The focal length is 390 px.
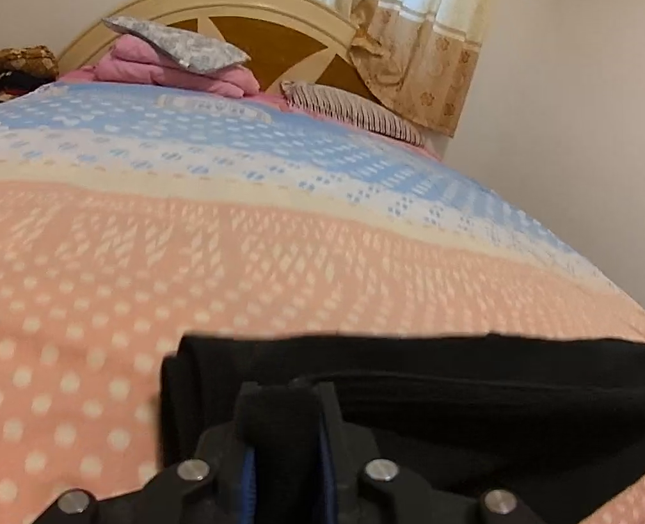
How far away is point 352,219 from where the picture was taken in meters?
0.45

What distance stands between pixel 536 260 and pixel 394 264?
0.42 metres

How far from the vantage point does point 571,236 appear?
1676mm

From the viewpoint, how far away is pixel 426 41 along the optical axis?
1.76 meters

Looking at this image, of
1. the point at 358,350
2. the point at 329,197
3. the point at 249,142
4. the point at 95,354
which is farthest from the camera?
the point at 249,142

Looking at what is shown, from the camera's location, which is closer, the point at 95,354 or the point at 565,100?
the point at 95,354

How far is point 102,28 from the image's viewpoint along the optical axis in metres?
1.26

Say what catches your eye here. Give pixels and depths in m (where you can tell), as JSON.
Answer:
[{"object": "bed cover", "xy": [38, 274], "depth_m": 0.194}, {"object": "curved headboard", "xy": [269, 13], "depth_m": 1.500}, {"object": "pink folded blanket", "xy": [141, 70], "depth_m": 1.044}, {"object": "black pants", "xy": [486, 402]}]

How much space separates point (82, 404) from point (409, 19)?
2.13 meters

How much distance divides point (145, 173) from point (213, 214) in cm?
11.7

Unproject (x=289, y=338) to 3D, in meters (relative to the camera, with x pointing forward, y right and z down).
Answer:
(0.191, -0.016, 0.038)

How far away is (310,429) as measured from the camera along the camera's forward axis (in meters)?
0.10

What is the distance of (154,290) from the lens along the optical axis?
0.729 feet

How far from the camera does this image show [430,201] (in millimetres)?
717

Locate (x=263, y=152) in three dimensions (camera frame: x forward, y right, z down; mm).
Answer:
(600, -91, -174)

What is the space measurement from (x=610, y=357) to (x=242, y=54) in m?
1.40

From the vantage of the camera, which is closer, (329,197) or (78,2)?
(329,197)

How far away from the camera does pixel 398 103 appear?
73.90 inches
